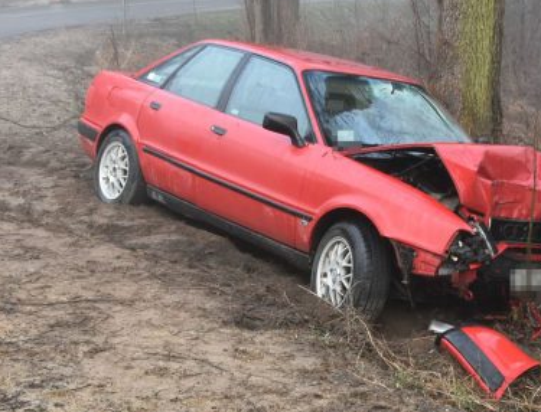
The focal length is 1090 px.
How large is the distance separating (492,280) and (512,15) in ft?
55.5

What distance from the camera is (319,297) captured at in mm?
6808

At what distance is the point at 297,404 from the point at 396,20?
52.0 ft

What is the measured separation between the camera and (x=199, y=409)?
4.78m

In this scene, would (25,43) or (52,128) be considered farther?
(25,43)

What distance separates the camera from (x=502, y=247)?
669 centimetres

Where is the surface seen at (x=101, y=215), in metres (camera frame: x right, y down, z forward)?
(-1.33, 0.07, 8.57)

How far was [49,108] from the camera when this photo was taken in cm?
1404

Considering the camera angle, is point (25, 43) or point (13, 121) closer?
point (13, 121)

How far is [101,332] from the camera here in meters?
5.75

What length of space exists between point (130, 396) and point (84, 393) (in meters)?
0.21

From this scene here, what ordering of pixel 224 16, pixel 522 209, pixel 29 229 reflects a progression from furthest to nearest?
pixel 224 16 > pixel 29 229 > pixel 522 209

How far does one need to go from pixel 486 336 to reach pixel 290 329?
1108 millimetres

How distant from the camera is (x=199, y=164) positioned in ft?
26.5

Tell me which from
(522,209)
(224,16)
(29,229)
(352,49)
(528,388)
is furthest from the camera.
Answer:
(224,16)

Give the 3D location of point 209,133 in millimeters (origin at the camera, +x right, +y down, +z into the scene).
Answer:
(-445, -534, 8010)

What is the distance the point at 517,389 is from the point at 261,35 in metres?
12.7

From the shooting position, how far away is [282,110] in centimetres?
767

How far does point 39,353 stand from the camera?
17.5 ft

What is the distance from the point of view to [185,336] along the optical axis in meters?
5.80

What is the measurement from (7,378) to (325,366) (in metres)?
1.59

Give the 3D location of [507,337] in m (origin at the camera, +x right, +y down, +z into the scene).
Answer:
(1.36, 0.76, 6.22)
